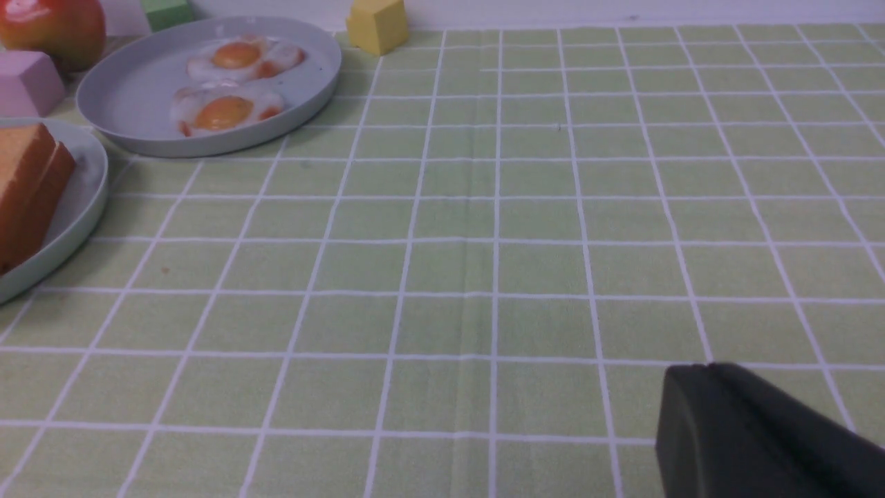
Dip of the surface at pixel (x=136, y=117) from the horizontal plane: 1 deg
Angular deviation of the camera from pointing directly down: 47 deg
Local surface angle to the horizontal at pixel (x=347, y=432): 0 deg
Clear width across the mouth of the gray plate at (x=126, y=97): 7.0in
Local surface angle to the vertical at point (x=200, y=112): 81 deg
